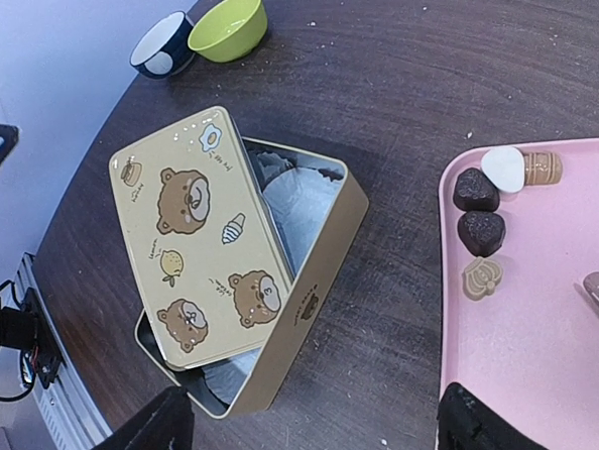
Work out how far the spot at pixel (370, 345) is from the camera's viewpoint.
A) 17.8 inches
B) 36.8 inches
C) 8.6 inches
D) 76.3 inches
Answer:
C
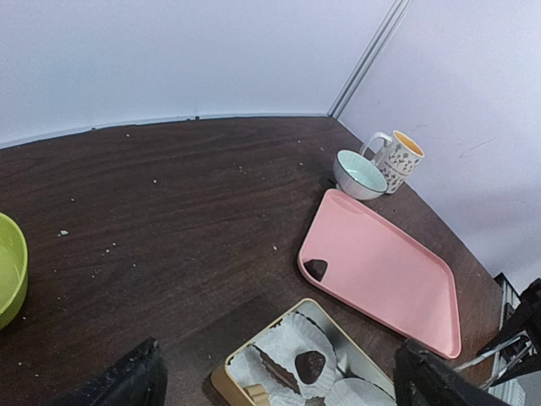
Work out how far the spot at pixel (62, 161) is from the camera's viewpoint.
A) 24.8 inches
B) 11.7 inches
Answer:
B
